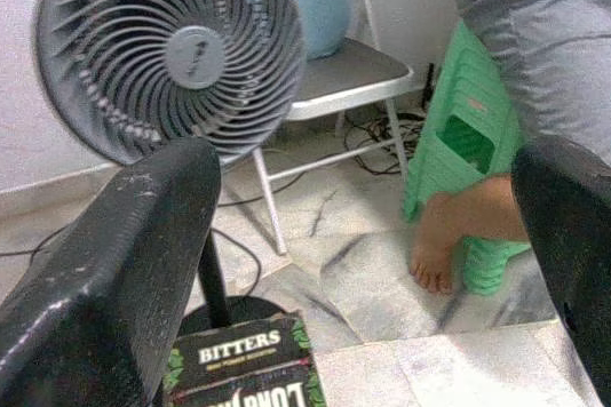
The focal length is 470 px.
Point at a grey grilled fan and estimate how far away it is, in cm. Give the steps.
Pixel: (168, 36)
Edges: (36, 35), (300, 38)
Size in the image = √((300 - 36)² + (38 - 35)²) = 264 px
Actual size ≈ 25.5 cm
Depth = focal length · actual size / size in the image = 470 · 25.5 / 264 = 45.4 cm
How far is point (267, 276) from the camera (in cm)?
106.2
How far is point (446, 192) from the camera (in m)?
1.01
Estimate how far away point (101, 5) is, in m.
0.41
